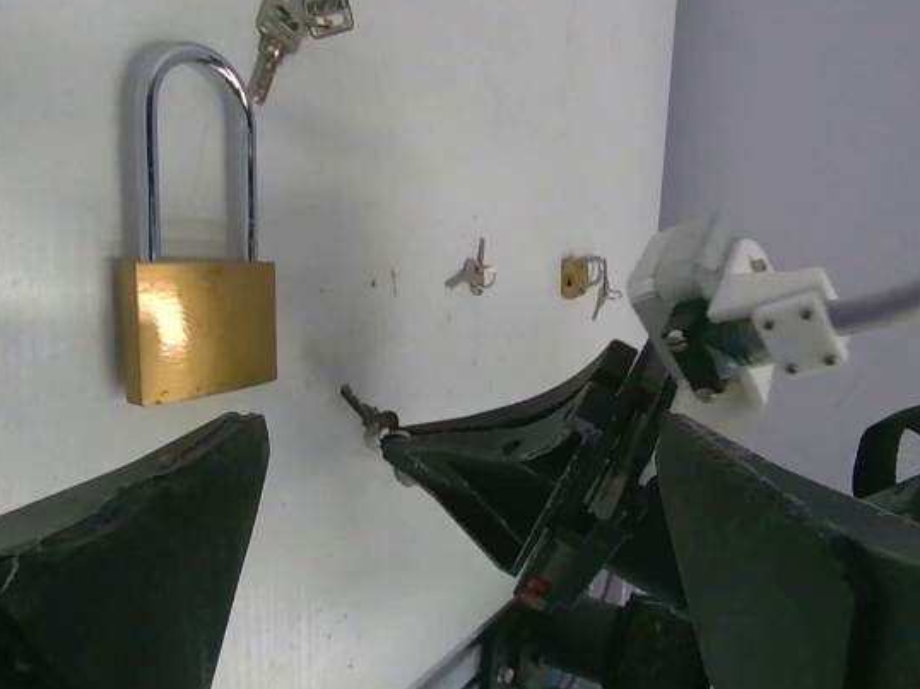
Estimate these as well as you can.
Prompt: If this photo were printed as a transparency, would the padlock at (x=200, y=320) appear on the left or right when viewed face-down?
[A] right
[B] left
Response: A

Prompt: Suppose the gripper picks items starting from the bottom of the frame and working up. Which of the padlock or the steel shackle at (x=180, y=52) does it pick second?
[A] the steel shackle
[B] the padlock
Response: A

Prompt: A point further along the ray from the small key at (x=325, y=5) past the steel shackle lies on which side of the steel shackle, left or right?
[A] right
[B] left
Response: B

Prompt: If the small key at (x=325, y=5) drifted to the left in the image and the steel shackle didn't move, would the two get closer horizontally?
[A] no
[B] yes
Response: B

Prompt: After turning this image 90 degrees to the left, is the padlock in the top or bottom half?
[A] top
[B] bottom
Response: B

